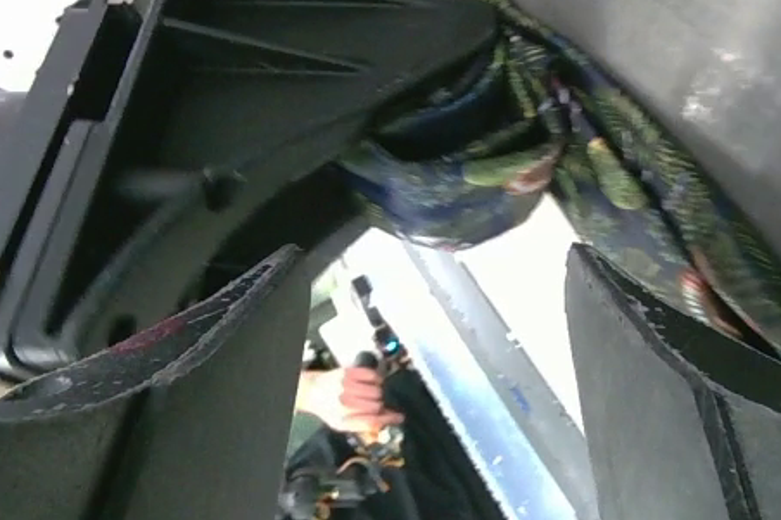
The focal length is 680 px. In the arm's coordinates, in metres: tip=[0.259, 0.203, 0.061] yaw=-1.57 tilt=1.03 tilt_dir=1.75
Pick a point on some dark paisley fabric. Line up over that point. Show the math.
Dark paisley fabric: at (533, 121)
Spot straight below the gripper: (598, 168)
Error right in the picture ~ -0.019 m
Error up in the picture ~ -0.001 m
Picture right, in the arm's axes = (cos(yaw), sin(yaw)) = (cos(-1.57), sin(-1.57)) = (0.001, -1.000)
Picture up, in the arm's axes = (-sin(yaw), cos(yaw)) = (1.000, 0.001)
Move = error right * picture right + error up * picture up = -0.019 * (0.001, -1.000) + (-0.001) * (1.000, 0.001) = (-0.001, 0.019) m
Goal = tip + move = (0.259, 0.203) + (-0.001, 0.019) = (0.258, 0.222) m
Length of the move = sqrt((-0.001)**2 + 0.019**2) = 0.019 m
Lined up already (within 0.02 m)? 0.019 < 0.02, so yes
